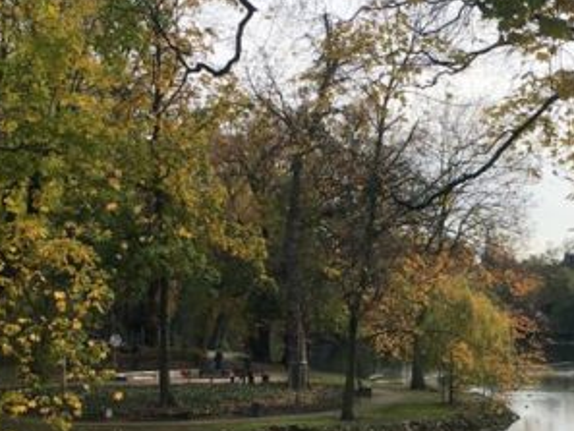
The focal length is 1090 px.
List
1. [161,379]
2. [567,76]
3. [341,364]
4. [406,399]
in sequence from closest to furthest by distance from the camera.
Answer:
[567,76] → [161,379] → [406,399] → [341,364]

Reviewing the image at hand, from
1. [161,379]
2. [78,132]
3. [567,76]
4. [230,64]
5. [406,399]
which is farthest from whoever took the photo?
[406,399]

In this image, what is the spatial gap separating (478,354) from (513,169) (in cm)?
842

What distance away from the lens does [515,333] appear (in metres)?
40.6

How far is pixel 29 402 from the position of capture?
9.48m

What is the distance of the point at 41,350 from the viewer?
11.3m

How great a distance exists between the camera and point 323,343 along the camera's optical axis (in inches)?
2560

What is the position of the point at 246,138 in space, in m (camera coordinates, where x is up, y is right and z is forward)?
(2.80, -1.46, 40.42)

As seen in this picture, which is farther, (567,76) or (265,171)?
(265,171)

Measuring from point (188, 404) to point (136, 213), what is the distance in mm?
6981

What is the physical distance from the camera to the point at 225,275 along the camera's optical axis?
4479cm

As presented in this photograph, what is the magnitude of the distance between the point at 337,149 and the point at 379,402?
37.5 ft

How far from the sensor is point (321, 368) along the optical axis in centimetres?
5590

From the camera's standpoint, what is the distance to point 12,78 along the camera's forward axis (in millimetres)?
22918

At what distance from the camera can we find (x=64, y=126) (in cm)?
1978

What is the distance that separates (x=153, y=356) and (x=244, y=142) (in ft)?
36.3

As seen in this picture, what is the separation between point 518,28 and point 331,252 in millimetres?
31235

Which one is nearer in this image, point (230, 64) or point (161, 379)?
point (230, 64)

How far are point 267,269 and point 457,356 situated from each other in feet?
33.1

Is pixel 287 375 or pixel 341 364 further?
pixel 341 364

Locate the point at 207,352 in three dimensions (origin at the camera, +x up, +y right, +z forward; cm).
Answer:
(-612, -352, 4861)

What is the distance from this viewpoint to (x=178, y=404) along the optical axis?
31.9 m

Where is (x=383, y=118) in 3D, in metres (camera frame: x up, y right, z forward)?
(2.53, 2.56, 28.95)
